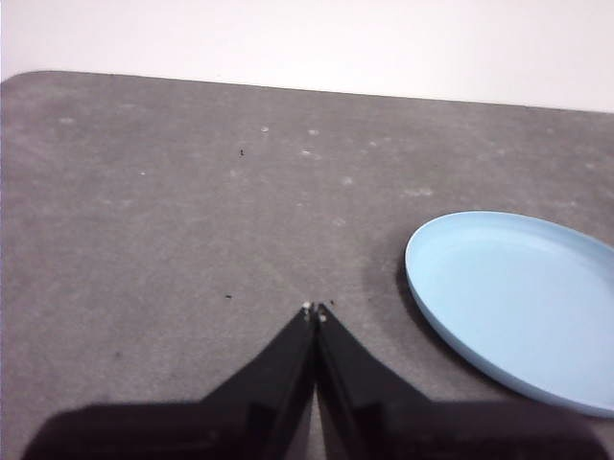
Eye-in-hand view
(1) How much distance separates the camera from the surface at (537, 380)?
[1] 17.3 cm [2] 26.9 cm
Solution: 2
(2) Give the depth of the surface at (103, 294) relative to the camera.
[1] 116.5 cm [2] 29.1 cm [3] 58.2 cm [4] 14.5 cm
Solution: 2
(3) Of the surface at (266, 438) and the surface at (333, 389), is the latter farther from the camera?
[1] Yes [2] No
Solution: 1
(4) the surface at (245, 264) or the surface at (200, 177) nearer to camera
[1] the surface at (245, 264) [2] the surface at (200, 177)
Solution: 1
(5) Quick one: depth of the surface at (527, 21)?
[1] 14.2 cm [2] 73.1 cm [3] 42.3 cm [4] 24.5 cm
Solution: 2
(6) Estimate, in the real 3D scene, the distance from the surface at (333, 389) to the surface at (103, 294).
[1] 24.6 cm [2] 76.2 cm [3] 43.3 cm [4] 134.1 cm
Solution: 1
